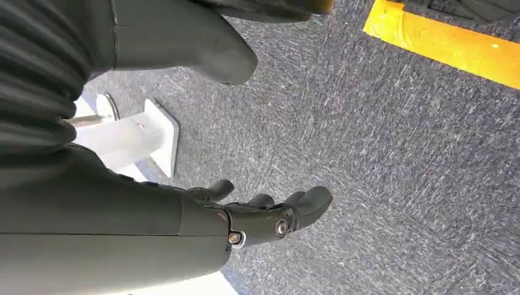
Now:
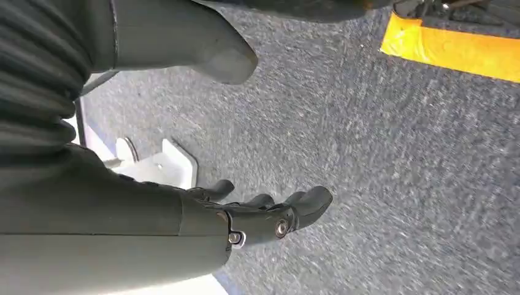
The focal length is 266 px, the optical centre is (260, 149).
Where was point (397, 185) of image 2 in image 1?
[364, 161]
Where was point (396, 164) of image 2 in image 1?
[365, 141]
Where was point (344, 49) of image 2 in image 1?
[330, 25]
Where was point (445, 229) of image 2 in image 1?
[399, 203]
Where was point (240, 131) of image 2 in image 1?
[223, 97]
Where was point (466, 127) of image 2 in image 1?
[430, 113]
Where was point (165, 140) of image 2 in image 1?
[147, 100]
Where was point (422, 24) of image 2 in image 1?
[404, 9]
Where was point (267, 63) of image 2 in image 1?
[253, 31]
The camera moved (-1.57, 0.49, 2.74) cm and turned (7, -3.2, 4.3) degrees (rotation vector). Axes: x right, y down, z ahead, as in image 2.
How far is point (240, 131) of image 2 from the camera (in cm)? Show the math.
Match in image 1: (223, 97)
Lens distortion: small
Corrected for the turn = (223, 97) rotated by (-7, 3.2, -4.3) degrees = (236, 133)
Disparity in x = 236 - 240 = -4 px, too small to triangulate
Depth: about 89.0 cm
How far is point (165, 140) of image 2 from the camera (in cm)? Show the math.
Match in image 1: (147, 100)
Lens distortion: small
Corrected for the turn = (147, 100) rotated by (-7, 3.2, -4.3) degrees = (163, 141)
Disparity in x = 163 - 165 = -2 px, too small to triangulate
Depth: about 123.2 cm
